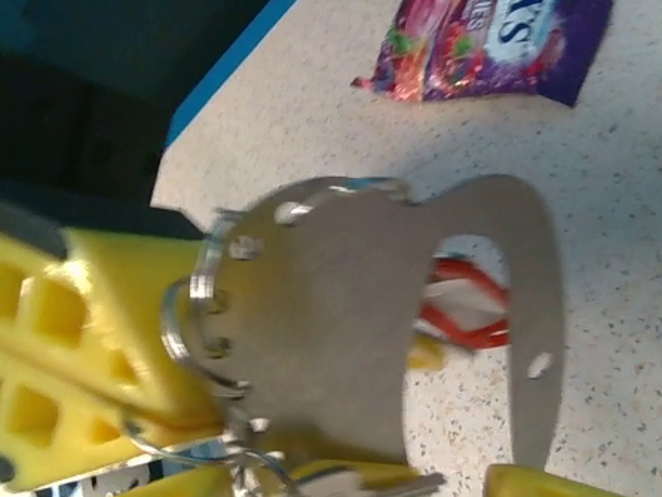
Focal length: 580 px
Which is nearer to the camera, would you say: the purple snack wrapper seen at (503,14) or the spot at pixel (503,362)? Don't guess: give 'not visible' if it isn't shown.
The spot at pixel (503,362).
